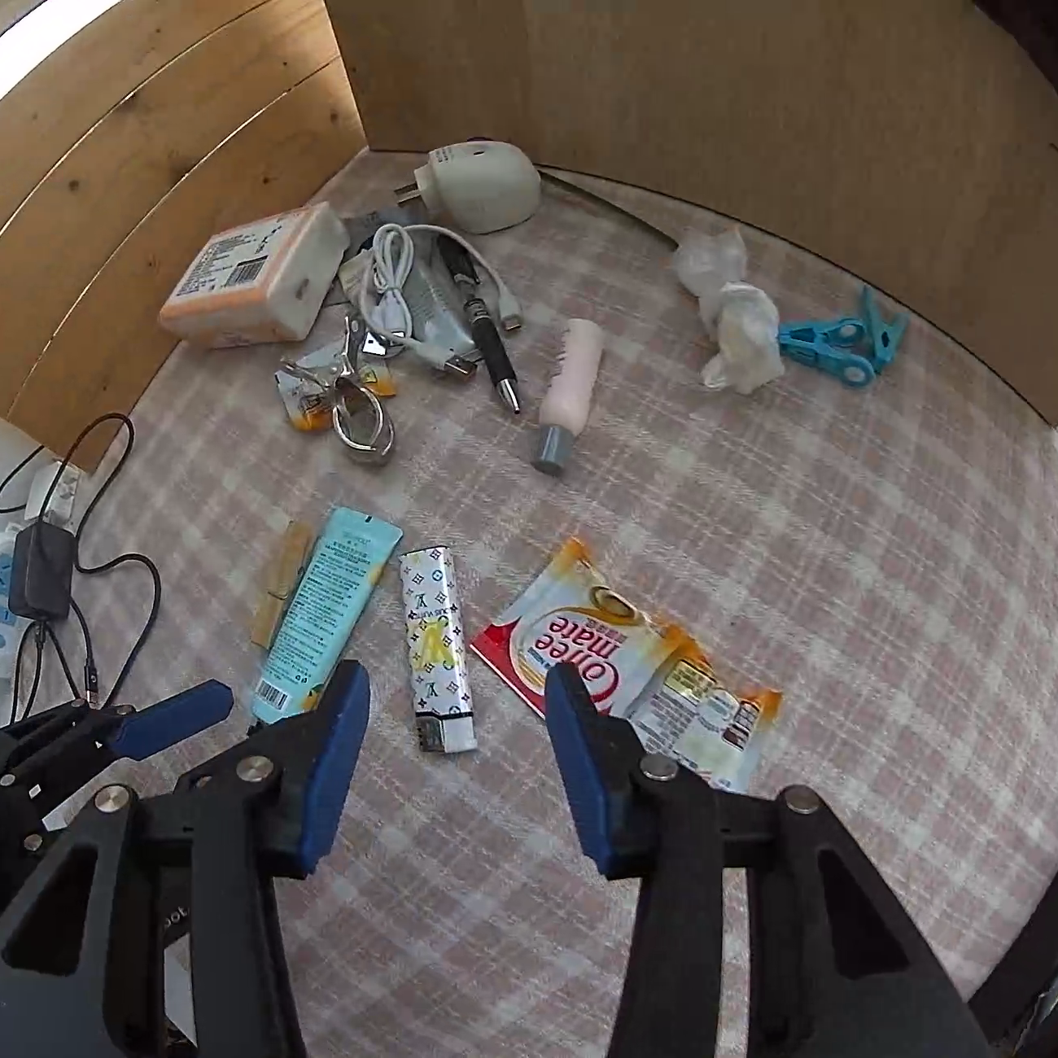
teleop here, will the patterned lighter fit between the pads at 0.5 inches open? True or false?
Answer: False.
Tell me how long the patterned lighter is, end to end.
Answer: 3.2 inches.
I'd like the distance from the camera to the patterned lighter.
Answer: 7.4 inches.
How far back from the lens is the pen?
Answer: 8.7 inches.
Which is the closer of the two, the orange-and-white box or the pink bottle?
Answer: The pink bottle.
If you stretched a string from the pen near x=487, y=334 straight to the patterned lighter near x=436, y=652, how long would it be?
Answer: 5.7 inches.
